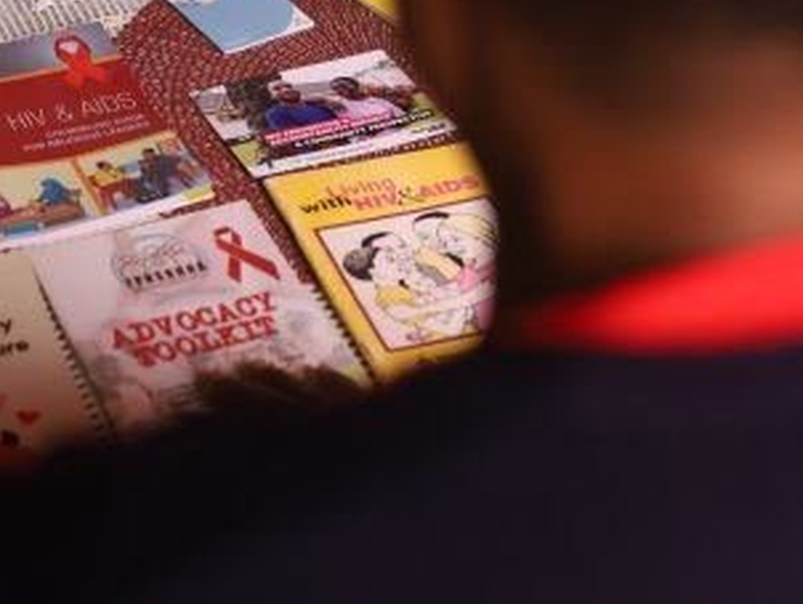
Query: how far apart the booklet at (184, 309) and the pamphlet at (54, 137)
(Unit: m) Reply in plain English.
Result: Close to 0.23 metres.
